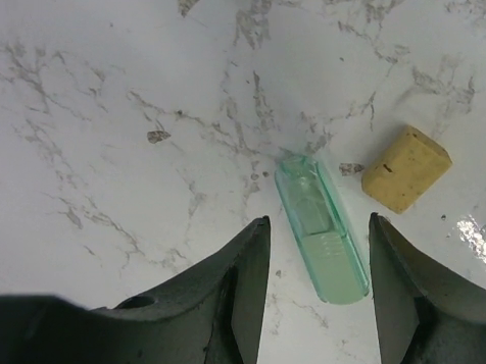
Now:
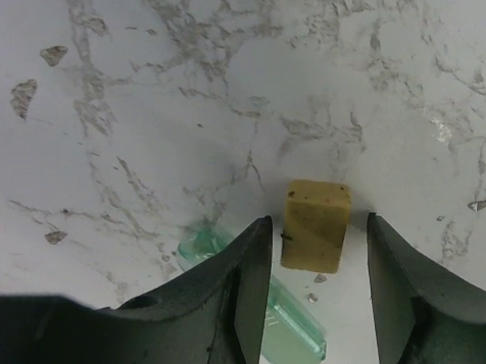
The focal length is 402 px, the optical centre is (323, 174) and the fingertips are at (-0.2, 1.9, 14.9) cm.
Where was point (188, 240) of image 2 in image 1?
[285, 162]
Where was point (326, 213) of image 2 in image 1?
[433, 161]
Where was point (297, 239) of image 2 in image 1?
[395, 174]
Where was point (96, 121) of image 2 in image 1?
[250, 34]
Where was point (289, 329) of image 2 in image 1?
[351, 256]
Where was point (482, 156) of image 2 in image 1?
out of view
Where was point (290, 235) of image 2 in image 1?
[392, 170]
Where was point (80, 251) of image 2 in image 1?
[175, 154]
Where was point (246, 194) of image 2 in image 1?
[355, 130]
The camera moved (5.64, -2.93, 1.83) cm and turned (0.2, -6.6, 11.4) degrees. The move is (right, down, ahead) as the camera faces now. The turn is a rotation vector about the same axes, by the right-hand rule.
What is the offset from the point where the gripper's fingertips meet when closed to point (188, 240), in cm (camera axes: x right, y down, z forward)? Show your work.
Match in image 1: (285, 162)
Lens distortion: small
Without the rotation = (285, 162) rotated by (-0.2, 6.6, -11.4) degrees = (330, 167)
Parallax in x = 330 - 188 = 142 px
Pixels from centre = 330 - 323 = 7 px
Depth = (focal length × move right - pixels from centre × move ahead) / parallax = (402 × 5.64 - 7 × 1.83) / 142 = (2267.28 - 12.81) / 142 = 2254.47 / 142 = 15.9 cm
Right of the camera = (x - centre x) × depth / focal length = (188 - 323) × 15.9 / 402 = -5.3 cm
Down from the camera = (y - centre y) × depth / focal length = (240 - 174) × 15.9 / 402 = 2.6 cm
From the fingertips = (right, down, depth) - fingertips = (-5.3, 2.6, 15.9) - (-0.2, 1.9, 14.9) = (-5.1, 0.7, 1.0) cm
Between the fingers? no
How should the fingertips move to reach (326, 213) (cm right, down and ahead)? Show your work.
Match in image 1: (433, 161)
Lens distortion: small
Without the rotation = (433, 161) rotated by (-0.2, 6.6, -11.4) degrees = (479, 135)
Parallax in x = 479 - 326 = 153 px
Pixels from centre = 479 - 323 = 156 px
Depth = (focal length × move right - pixels from centre × move ahead) / parallax = (402 × 5.64 - 156 × 1.83) / 153 = (2267.28 - 285.48) / 153 = 1981.8 / 153 = 13.0 cm
Right of the camera = (x - centre x) × depth / focal length = (326 - 323) × 13.0 / 402 = 0.1 cm
Down from the camera = (y - centre y) × depth / focal length = (213 - 174) × 13.0 / 402 = 1.3 cm
From the fingertips = (right, down, depth) - fingertips = (0.1, 1.3, 13.0) - (-0.2, 1.9, 14.9) = (0.3, -0.6, -1.9) cm
Between the fingers? no
